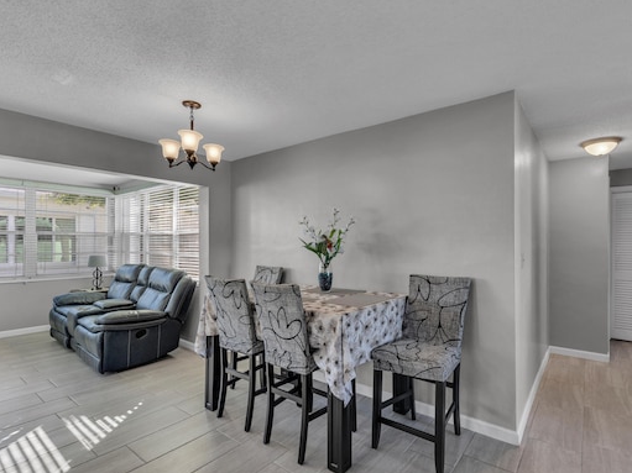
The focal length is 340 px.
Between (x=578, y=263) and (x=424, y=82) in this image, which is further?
(x=578, y=263)

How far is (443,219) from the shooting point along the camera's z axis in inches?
106

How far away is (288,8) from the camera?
64.8 inches

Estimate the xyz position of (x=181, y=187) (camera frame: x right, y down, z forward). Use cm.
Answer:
(-191, -71, 509)

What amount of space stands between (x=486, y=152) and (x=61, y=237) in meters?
6.86

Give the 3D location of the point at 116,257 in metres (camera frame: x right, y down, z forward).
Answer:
(-3.73, 0.40, 6.81)

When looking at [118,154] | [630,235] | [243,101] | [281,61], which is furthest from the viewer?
[630,235]

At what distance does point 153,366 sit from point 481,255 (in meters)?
3.79

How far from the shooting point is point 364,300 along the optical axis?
2.58m

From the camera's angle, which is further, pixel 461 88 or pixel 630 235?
pixel 630 235

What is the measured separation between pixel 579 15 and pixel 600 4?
88mm

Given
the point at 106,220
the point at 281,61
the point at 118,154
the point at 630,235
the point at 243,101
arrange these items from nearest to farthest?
the point at 281,61 < the point at 243,101 < the point at 118,154 < the point at 630,235 < the point at 106,220

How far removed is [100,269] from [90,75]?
5.16m

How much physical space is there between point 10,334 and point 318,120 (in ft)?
18.9

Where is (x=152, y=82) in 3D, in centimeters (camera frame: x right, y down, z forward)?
(-111, -106, 246)

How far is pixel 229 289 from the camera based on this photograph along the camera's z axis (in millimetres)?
2642

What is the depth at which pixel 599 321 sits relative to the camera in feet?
12.4

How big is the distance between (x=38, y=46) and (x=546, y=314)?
512 centimetres

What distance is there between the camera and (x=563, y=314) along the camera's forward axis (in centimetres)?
405

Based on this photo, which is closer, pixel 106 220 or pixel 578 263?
pixel 578 263

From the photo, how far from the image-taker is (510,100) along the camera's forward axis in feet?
7.78

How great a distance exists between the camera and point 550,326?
13.6 feet

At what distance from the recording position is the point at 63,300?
5.12 meters
